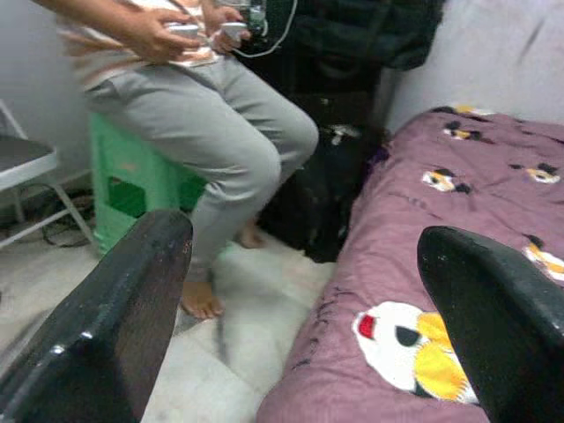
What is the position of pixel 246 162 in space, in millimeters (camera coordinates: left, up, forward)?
(83, 110, 785)

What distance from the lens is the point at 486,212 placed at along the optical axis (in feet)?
2.653

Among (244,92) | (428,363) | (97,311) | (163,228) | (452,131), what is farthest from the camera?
(452,131)

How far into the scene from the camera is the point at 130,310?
63 mm

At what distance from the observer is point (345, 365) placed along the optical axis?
1.473 feet

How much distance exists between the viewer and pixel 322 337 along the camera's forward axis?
502 millimetres

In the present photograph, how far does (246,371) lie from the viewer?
3.040 ft

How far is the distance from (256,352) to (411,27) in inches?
39.07

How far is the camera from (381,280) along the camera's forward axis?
58.3 cm

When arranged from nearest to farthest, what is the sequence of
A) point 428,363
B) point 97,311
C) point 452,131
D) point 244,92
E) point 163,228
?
point 97,311
point 163,228
point 428,363
point 244,92
point 452,131

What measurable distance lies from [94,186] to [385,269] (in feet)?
2.801

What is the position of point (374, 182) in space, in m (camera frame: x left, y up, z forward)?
(-0.260, 0.087, 1.035)

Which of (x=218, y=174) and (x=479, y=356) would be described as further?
(x=218, y=174)

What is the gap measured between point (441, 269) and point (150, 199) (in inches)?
38.07

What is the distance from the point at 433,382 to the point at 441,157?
75.2 centimetres

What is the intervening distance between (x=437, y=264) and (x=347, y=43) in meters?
1.091

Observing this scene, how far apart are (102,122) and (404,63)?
2.802 feet

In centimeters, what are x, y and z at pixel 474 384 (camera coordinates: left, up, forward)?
(-4.2, -3.8, 8.0)

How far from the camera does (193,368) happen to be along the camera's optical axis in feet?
3.010

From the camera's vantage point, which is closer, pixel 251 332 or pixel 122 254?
pixel 122 254

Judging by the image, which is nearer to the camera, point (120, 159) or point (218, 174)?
point (218, 174)

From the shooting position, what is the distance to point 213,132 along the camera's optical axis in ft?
2.547

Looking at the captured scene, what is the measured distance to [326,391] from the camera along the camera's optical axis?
41.5 centimetres
